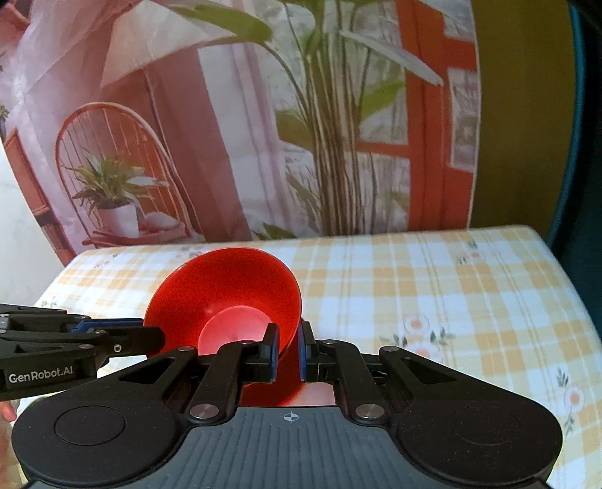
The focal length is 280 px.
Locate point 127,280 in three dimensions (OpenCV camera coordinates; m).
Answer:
(-0.276, 0.031, 0.427)

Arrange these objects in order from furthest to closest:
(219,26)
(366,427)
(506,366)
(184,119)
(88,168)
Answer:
(88,168), (184,119), (219,26), (506,366), (366,427)

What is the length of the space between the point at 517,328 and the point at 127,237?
770 millimetres

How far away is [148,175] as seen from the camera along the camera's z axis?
0.493 meters

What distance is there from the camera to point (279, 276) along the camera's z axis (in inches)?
7.47

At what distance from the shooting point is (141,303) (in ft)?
1.218

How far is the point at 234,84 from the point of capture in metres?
0.353

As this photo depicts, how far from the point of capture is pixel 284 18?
10.76 inches

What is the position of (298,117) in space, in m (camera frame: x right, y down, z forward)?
(0.014, -0.210, 0.371)

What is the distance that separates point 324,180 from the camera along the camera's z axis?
1.398 feet

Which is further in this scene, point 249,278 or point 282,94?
point 282,94

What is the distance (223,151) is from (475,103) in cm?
39.8

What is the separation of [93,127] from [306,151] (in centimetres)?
44.9

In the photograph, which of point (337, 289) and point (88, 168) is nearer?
point (337, 289)

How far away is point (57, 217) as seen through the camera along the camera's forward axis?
658mm

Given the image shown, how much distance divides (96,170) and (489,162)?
76.1cm

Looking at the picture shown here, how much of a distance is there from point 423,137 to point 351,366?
1.227ft

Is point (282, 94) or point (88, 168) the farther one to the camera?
point (88, 168)

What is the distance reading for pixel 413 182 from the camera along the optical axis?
38.2cm

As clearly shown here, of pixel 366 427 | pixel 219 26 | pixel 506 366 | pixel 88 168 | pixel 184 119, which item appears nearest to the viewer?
pixel 366 427

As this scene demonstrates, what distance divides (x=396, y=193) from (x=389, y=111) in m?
0.127

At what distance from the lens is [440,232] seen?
387mm

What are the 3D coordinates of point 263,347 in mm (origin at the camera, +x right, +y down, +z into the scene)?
(-9, 31, 100)
